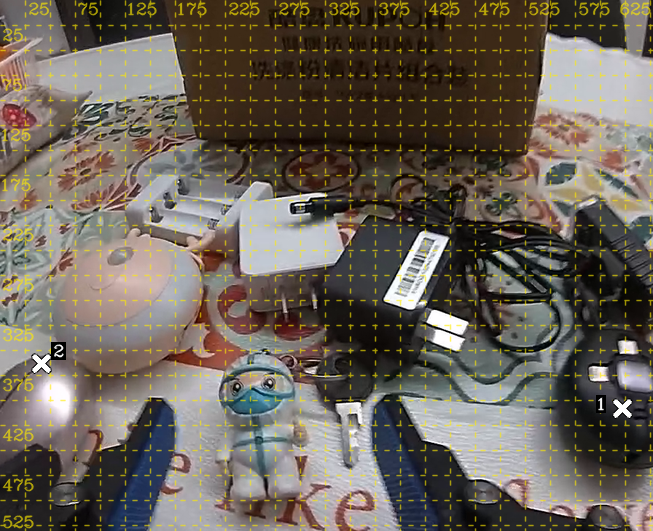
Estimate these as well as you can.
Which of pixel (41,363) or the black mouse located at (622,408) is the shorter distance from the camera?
the black mouse located at (622,408)
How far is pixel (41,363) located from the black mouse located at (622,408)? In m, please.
0.209 meters
